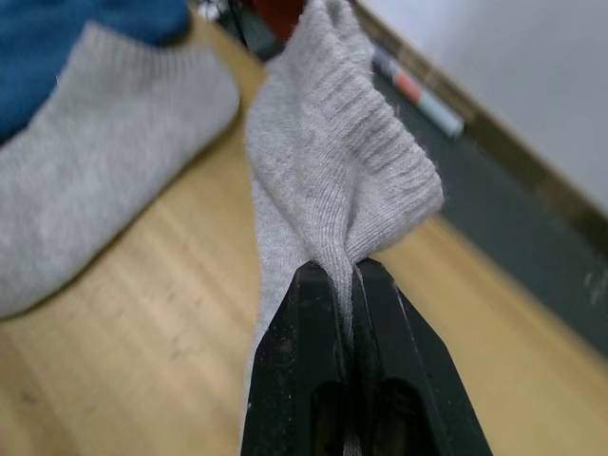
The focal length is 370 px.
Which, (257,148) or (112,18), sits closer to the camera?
(257,148)

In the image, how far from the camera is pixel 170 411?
0.157 m

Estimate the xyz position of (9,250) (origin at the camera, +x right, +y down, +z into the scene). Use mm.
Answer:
(-129, 10, 158)

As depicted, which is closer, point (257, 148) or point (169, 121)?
point (257, 148)

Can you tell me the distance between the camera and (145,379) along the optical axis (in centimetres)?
16.1

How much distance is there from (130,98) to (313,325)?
0.183 metres

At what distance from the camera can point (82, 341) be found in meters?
0.164

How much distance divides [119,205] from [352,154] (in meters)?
0.135

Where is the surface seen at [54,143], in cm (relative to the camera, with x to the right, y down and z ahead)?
(-12.6, -4.2, 18.3)

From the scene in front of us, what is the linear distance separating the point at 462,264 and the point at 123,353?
165 mm

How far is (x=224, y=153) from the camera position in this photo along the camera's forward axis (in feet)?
0.642

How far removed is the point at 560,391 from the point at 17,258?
249mm

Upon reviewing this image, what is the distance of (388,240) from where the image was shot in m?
0.093

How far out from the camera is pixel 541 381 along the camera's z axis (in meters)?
0.166

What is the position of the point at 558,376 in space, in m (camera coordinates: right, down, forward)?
(0.117, 0.069, 0.167)

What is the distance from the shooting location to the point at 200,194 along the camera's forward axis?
0.618 feet

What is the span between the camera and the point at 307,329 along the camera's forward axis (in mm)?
67

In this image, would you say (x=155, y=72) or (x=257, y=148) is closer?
(x=257, y=148)

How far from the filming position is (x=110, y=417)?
15.4 cm

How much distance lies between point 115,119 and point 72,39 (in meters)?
0.062

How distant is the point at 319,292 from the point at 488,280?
136mm
